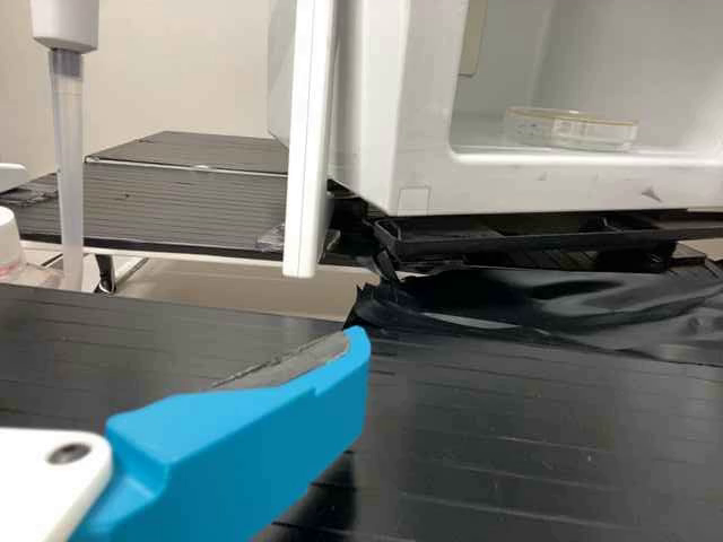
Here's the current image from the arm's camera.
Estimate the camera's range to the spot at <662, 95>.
41.7 centimetres

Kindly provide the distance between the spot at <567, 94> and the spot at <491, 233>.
28.0 centimetres

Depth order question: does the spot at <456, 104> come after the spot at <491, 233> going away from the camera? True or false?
true

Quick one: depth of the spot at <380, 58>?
26.7 centimetres

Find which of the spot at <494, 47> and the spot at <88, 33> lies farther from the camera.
the spot at <494, 47>

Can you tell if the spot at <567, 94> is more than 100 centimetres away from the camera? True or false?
false

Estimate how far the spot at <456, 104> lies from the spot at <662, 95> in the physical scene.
19.1 centimetres

